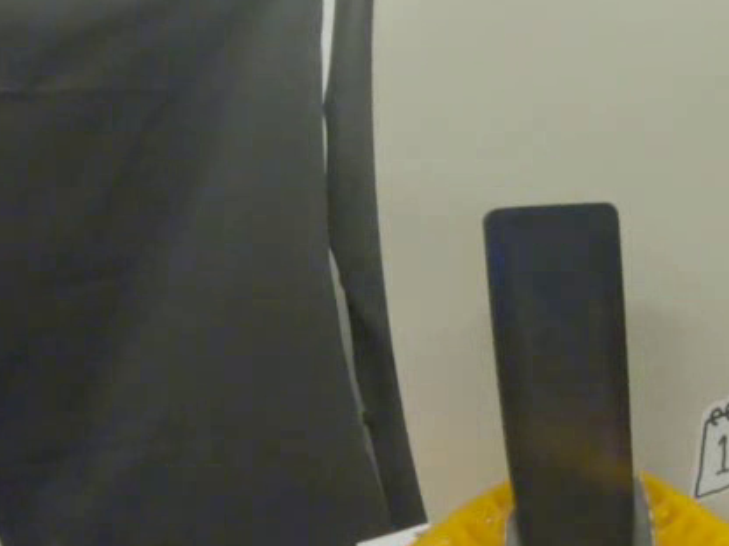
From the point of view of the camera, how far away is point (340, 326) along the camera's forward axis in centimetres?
123.4

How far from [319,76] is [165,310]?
0.651 metres

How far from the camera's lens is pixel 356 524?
118.6 centimetres

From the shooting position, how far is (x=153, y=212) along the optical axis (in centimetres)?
104.4

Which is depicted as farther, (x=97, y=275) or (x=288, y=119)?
(x=288, y=119)

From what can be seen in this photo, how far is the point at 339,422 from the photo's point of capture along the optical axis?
1200 mm

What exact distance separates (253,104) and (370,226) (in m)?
0.389

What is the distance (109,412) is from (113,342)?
14.5 centimetres

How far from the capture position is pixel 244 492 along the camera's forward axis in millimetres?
1081

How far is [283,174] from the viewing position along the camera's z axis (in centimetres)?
118.0

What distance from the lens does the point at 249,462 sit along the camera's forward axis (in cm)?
109.5

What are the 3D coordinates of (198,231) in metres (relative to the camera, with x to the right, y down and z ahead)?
(-0.328, -0.088, 1.088)

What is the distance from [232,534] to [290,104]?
1013 mm

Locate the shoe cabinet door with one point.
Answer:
[701, 151]

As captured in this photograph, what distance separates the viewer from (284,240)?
1.176m

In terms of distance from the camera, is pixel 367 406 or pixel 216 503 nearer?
pixel 216 503

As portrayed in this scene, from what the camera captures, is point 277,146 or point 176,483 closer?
point 176,483

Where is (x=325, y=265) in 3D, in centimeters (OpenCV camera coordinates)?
(-8.5, -1.9, 121.6)
